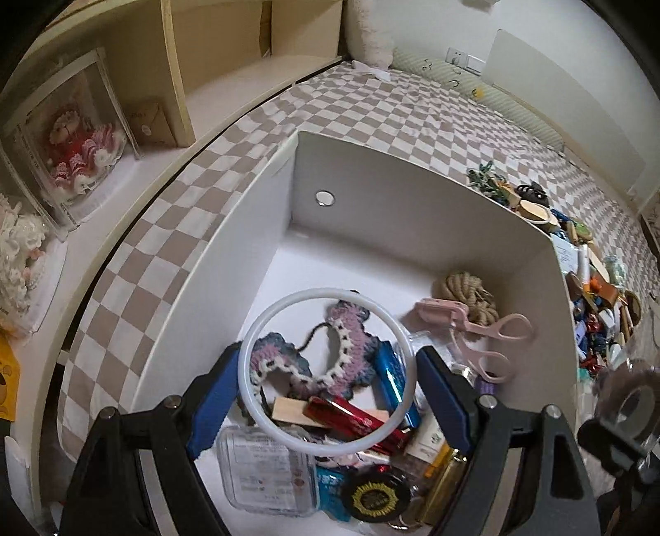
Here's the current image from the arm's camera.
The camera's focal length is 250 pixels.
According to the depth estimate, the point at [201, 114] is 35cm from the camera.
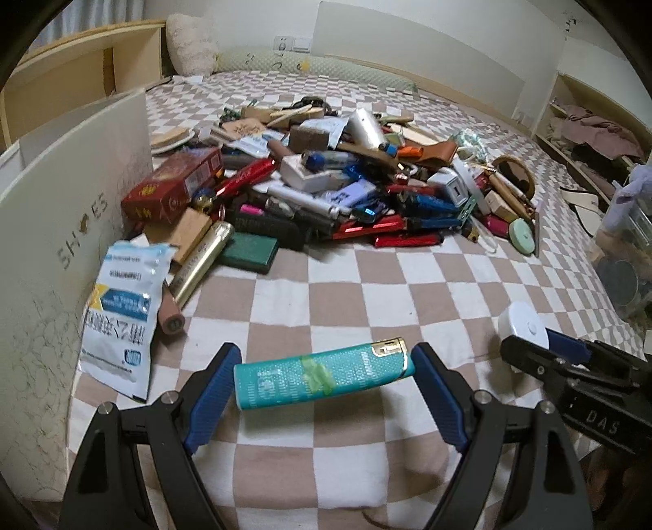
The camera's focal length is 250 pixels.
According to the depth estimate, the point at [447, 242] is 24cm from the camera.
